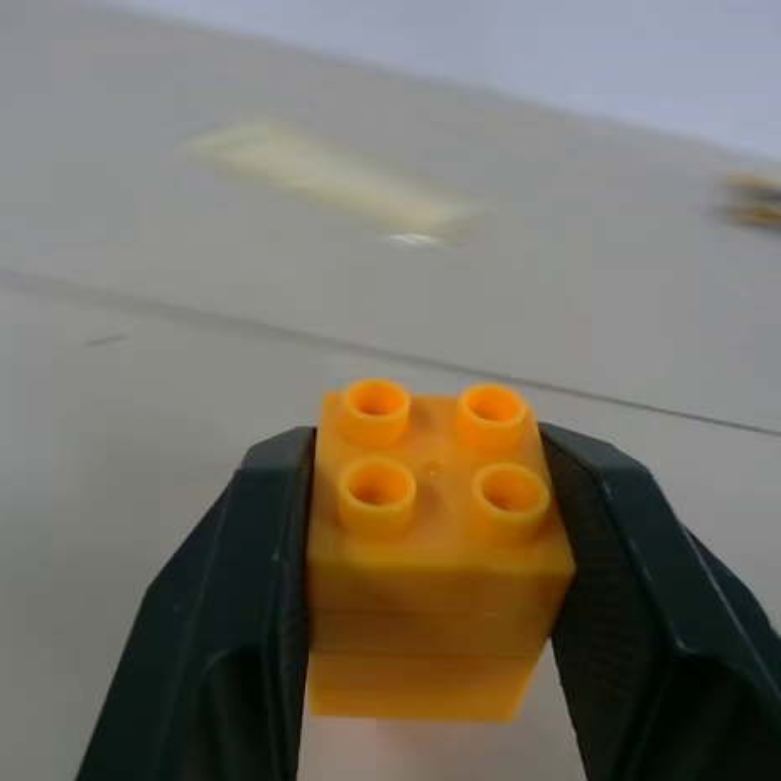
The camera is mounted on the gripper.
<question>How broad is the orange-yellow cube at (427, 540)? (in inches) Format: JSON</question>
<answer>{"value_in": 1.2}</answer>
